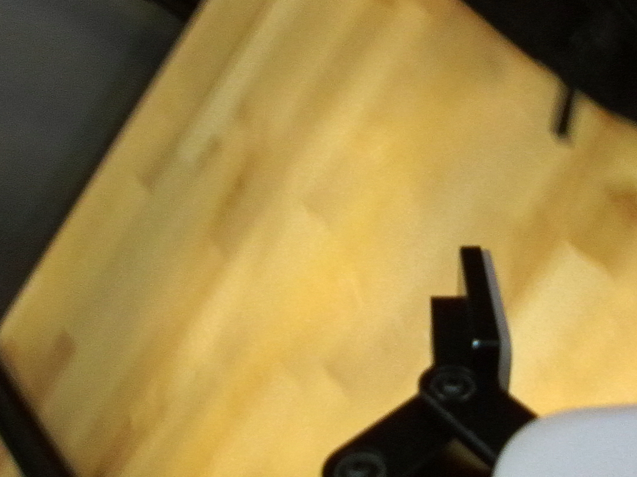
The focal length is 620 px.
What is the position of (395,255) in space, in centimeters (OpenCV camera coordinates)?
(4.9, 1.1, 38.0)

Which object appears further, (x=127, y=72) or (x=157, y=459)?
(x=127, y=72)

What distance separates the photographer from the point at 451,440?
94mm

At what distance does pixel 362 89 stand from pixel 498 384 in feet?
1.141

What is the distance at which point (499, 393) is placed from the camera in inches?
3.87

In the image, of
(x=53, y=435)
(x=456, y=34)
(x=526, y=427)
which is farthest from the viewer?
(x=53, y=435)

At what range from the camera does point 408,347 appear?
0.362m

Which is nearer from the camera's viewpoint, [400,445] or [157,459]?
[400,445]

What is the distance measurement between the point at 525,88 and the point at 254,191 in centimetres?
20.9

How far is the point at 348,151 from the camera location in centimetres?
41.9

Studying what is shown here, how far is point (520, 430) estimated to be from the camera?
84 millimetres

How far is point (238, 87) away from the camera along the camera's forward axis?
495mm

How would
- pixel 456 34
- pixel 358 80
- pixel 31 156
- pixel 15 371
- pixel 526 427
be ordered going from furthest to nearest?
pixel 31 156, pixel 15 371, pixel 358 80, pixel 456 34, pixel 526 427

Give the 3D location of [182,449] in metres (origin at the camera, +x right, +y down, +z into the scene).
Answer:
(-0.092, 0.147, 0.446)

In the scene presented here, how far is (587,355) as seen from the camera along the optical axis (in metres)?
0.302

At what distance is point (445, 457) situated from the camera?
0.096 metres

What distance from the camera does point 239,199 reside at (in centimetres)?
46.6

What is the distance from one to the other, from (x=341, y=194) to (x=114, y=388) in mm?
239

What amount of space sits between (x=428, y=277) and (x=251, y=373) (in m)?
0.143

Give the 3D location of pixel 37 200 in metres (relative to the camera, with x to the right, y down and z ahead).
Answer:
(-0.300, -0.042, 0.713)

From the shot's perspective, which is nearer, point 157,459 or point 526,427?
point 526,427

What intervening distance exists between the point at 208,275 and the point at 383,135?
16.8 cm

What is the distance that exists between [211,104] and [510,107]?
253 millimetres
